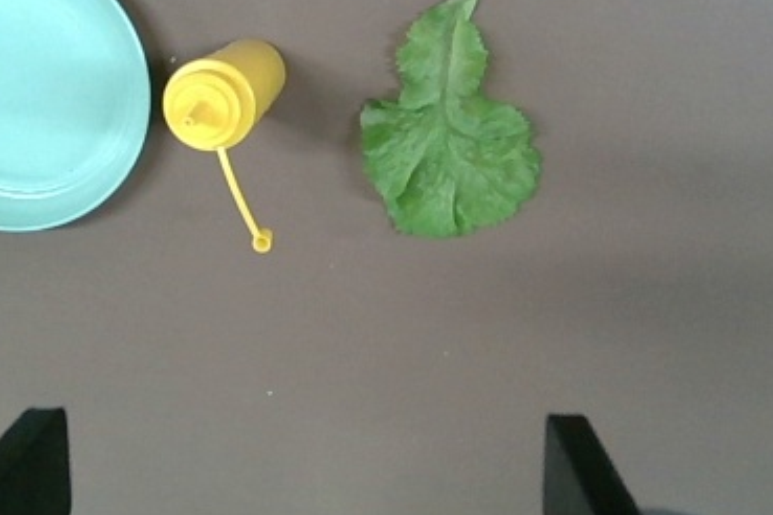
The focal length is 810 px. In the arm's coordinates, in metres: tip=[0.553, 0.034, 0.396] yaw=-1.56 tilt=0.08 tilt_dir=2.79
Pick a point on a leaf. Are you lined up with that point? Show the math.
Leaf: pixel (447, 145)
Going straight down, the gripper lands at: (362, 113)
Offset right in the image ≈ 0.057 m
Offset up in the image ≈ -0.023 m
Image right, in the arm's axes = (cos(yaw), sin(yaw)) = (cos(-1.56), sin(-1.56)) = (0.011, -1.000)
Image up, in the arm's axes = (-sin(yaw), cos(yaw)) = (1.000, 0.011)
Move = offset right × image right + offset up × image up = 0.057 × (0.011, -1.000) + (-0.023) × (1.000, 0.011) = (-0.022, -0.057) m
Goal = tip + move = (0.553, 0.034) + (-0.022, -0.057) = (0.531, -0.023) m
Length of the move = √((-0.022)² + (-0.057)²) = 0.061 m
Lined up (within 0.02 m)? 0.061 ≥ 0.02, so no
